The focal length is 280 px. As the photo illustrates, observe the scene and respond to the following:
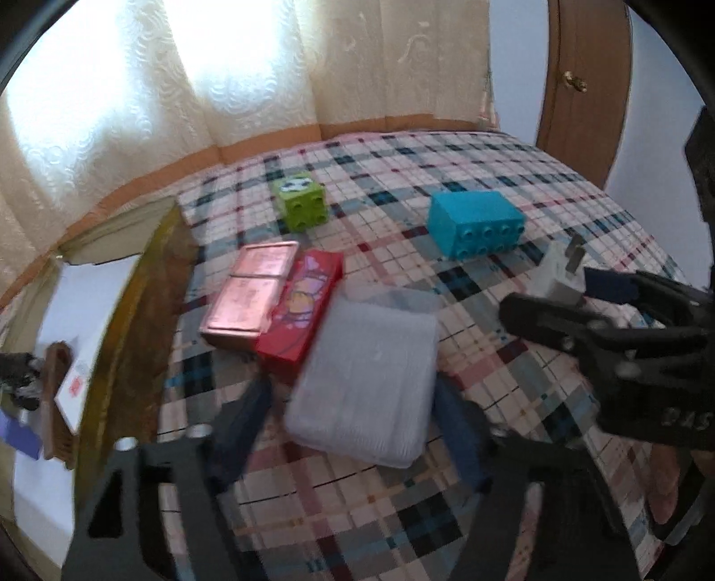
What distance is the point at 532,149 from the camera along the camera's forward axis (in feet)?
1.176

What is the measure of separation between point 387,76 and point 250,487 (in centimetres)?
46.5

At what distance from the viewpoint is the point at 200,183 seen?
0.289m

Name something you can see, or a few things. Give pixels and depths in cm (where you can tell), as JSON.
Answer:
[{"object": "charger", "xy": [558, 273], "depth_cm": 10.4}, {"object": "plaid bedspread", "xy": [514, 188], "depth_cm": 24.9}, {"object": "brown comb", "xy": [51, 391]}, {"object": "translucent plastic box", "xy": [366, 380], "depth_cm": 10.2}, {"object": "pink tin", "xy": [250, 295], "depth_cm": 14.1}, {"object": "red box", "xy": [304, 313], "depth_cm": 11.5}]

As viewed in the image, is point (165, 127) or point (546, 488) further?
point (165, 127)

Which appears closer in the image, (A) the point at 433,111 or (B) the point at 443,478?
(B) the point at 443,478

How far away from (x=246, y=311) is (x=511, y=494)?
13.5cm

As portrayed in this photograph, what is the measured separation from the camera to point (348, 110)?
0.320 metres

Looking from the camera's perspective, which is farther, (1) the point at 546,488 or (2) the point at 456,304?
(2) the point at 456,304

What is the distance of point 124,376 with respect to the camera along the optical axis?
9.2cm

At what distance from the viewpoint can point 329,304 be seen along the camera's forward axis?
4.93 inches

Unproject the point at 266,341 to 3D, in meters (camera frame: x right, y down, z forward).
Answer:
(-0.034, 0.014, 0.108)

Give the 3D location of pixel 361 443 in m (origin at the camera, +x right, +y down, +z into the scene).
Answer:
(0.004, 0.049, 0.088)

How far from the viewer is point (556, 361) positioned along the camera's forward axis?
0.400ft

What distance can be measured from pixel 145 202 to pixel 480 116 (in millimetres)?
596

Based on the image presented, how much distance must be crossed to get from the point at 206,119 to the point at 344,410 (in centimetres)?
37.1

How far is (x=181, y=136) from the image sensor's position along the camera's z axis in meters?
0.253

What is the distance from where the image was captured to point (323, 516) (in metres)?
0.087
